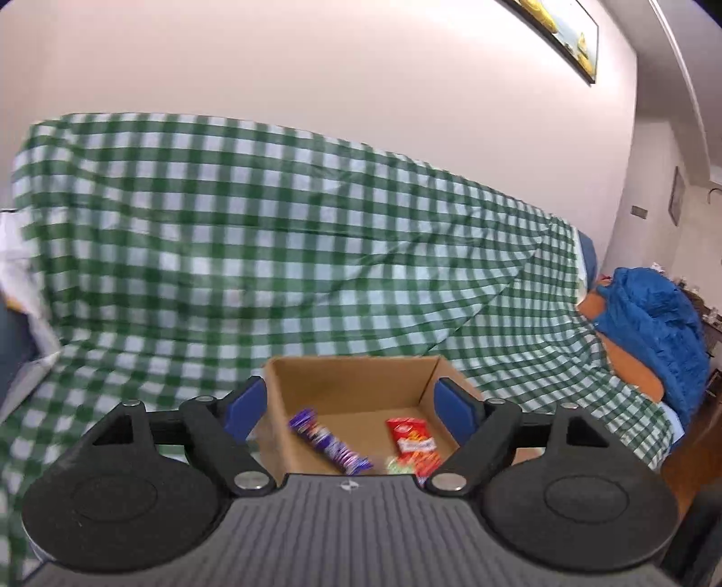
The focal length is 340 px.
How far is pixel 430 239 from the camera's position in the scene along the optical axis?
2.598ft

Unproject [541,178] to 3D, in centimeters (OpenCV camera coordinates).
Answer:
(75.2, -49.0, 112.0)

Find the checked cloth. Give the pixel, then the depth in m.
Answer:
(270, 252), 0.636 m

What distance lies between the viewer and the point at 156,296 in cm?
53.4

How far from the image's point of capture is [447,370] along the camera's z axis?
20.16 inches

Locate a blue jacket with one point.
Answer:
(654,334)

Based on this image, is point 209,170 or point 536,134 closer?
point 209,170

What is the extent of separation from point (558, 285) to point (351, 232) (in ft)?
2.88

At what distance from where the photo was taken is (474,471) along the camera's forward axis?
0.202 ft

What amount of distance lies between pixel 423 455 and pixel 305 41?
2.960 ft

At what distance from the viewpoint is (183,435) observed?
0.08 m

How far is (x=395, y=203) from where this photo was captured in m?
0.74

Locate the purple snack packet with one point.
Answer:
(326, 440)

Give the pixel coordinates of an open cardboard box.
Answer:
[347,384]

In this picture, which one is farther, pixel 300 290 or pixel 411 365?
pixel 300 290

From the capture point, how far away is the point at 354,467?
38.1 centimetres

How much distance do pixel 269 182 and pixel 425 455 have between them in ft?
1.80

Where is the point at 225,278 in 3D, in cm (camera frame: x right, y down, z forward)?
(-23.5, -4.1, 59.0)

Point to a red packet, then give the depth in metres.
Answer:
[413, 444], 0.450 metres

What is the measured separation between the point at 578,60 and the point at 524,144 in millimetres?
661

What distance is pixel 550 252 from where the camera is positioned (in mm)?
1058

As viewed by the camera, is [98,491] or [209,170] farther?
[209,170]
